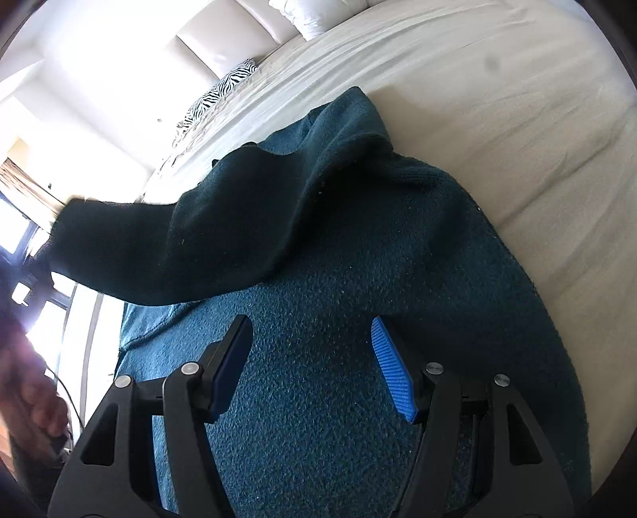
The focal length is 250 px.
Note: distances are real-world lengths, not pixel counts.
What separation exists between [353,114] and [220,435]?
0.948ft

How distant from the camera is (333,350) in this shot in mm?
136

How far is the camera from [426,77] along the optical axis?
0.212m

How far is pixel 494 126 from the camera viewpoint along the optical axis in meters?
0.133

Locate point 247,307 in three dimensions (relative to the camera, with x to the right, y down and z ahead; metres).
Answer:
(-0.051, 0.040, 0.189)

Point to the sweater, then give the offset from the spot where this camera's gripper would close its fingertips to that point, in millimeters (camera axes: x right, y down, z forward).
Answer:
(338, 358), offset (15, 22, 4)

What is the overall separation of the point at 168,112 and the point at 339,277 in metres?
2.070

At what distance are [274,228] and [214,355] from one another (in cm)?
11.8

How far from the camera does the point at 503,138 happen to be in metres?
0.125

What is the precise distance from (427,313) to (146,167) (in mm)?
2442

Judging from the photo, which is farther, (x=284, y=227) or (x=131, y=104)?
(x=131, y=104)

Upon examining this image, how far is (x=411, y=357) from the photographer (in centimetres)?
7.7

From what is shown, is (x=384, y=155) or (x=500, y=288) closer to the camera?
(x=500, y=288)

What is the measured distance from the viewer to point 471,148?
0.140 metres

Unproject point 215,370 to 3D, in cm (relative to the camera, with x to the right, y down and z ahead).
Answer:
(-3.2, 3.8, 7.2)

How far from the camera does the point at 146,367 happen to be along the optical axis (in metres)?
0.251

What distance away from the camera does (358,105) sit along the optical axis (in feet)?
0.629

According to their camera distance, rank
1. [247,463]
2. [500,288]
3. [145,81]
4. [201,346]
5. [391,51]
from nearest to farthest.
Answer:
[500,288], [247,463], [201,346], [391,51], [145,81]
